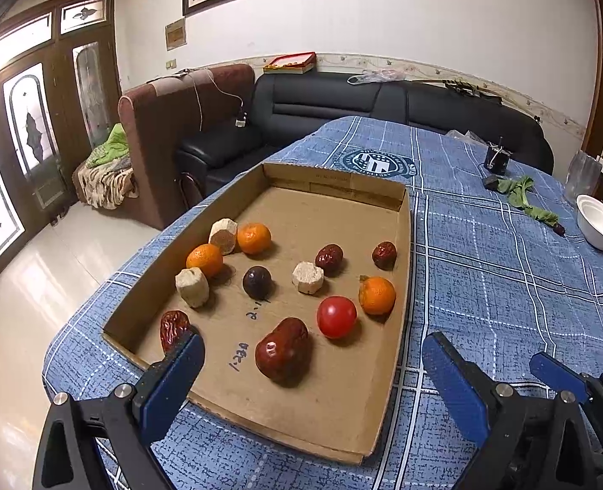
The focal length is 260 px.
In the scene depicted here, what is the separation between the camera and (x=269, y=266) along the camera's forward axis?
0.250m

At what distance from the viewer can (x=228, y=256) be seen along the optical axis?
0.262 metres

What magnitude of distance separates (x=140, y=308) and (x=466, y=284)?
31.3 cm

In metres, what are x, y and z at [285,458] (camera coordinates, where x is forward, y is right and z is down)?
(0.120, -0.011, 0.129)

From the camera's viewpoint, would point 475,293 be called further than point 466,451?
Yes

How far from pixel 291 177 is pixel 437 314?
0.835 ft

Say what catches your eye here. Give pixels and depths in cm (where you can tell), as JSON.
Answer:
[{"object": "red tomato", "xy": [336, 317], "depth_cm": 17.9}, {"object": "dark plum", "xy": [256, 282], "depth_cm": 21.2}, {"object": "large dark red date", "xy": [282, 348], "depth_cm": 15.7}, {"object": "shallow cardboard tray", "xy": [402, 243]}]

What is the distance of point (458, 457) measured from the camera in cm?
10.8

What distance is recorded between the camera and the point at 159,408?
62mm

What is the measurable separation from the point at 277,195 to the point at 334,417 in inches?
11.02

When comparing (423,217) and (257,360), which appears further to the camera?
(423,217)

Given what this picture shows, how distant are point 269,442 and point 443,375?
0.116 m

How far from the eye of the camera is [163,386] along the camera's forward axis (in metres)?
0.068

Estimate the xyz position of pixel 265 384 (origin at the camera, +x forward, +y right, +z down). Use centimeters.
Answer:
(16.3, -2.6, 9.7)

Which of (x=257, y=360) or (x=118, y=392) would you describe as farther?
(x=257, y=360)

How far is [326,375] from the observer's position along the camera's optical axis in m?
0.168

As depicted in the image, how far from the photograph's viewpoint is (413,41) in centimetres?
108.1

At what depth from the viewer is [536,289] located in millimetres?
215
